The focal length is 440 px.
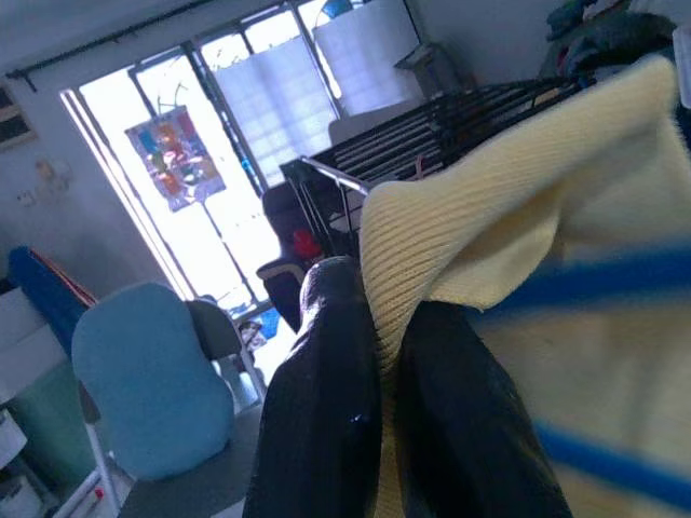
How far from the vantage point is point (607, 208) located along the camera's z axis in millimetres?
88

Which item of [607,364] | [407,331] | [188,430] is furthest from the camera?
[188,430]

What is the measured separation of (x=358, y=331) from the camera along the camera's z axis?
0.06m

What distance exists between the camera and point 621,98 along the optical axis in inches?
2.96

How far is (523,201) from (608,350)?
0.05 meters

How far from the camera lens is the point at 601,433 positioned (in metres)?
0.10

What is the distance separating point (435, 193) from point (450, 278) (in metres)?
0.01

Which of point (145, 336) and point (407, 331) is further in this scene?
point (145, 336)

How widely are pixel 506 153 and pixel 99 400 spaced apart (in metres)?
1.11

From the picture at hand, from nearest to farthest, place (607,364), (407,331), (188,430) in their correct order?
1. (407,331)
2. (607,364)
3. (188,430)

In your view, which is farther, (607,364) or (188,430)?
(188,430)

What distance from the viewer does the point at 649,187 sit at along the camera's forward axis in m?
0.09

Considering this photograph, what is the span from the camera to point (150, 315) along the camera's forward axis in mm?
1007

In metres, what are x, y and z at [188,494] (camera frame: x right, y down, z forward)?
(-0.325, 0.475, 0.874)

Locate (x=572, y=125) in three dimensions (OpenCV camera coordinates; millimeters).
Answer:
(38, -23, 74)

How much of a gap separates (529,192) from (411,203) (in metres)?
0.02

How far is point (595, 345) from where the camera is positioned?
100 mm

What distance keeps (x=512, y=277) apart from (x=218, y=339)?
1.04m

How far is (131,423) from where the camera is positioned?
94.1 cm

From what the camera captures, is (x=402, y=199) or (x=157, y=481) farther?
(x=157, y=481)

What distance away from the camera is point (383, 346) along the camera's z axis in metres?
0.07

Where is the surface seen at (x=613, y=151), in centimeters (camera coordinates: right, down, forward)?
(4.9, -2.0, 7.9)

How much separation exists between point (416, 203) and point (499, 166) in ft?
0.05
